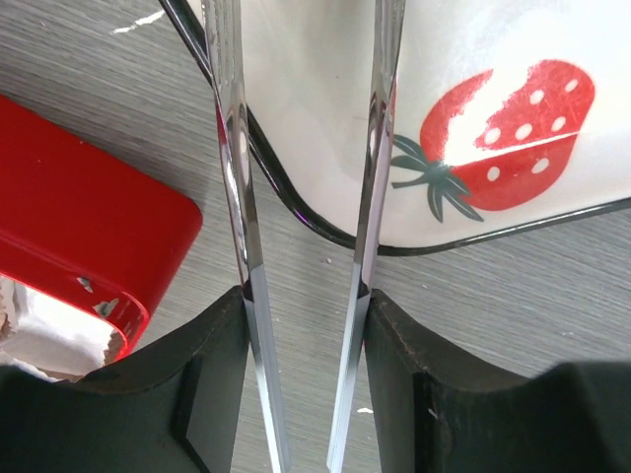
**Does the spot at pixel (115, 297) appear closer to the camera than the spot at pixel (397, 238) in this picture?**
yes

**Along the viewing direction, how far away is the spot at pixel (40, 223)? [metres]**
Looks like 0.135m.

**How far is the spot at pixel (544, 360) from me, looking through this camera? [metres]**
0.213m.

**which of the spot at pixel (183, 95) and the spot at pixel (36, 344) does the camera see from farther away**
The spot at pixel (36, 344), by depth.

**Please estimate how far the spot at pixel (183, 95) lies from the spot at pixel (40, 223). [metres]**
approx 0.063m

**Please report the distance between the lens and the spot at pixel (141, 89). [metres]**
The depth is 0.150m.

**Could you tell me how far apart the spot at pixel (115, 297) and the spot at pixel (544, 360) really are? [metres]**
roughly 0.200m

